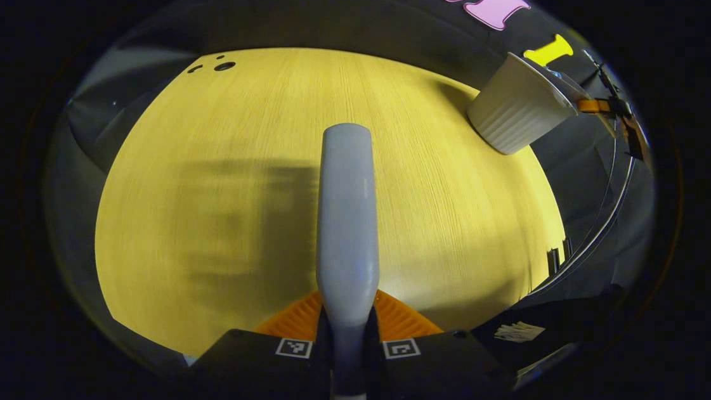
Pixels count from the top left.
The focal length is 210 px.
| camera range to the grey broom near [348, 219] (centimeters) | 11 |
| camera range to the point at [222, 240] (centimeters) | 16 |
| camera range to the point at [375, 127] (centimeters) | 28 |
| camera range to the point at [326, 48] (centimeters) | 38 |
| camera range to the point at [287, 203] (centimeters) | 20 |
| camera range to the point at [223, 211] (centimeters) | 17 |
